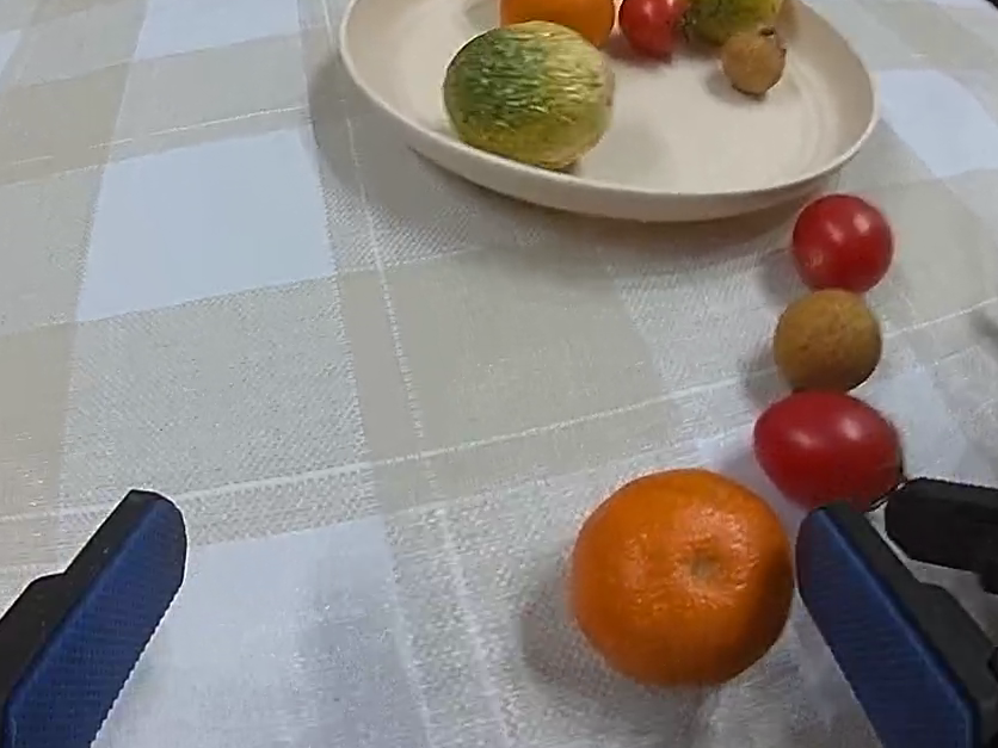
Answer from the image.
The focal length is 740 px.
If a line-scan sensor read this frame column by column starting from the right edge, which would it capture first, the small brown fruit near (827, 342) or the wrinkled green-yellow fruit near (529, 96)?
Options: the wrinkled green-yellow fruit | the small brown fruit
Answer: the small brown fruit
Which of the tomato near (820, 451) or the wrinkled green-yellow fruit near (529, 96) sits with a smaller gap to the image's lower border?
Options: the wrinkled green-yellow fruit | the tomato
Answer: the tomato
Sweeping the gripper from the image's left edge toward its right edge, which object does it meet first, the wrinkled green-yellow fruit near (529, 96) or the small brown fruit near (827, 342)?
Options: the wrinkled green-yellow fruit | the small brown fruit
Answer: the wrinkled green-yellow fruit
Suppose the image is mirrored across its horizontal midline. Is the cream plate near (688, 149) then left or right of centre?
Options: left | right
Answer: right
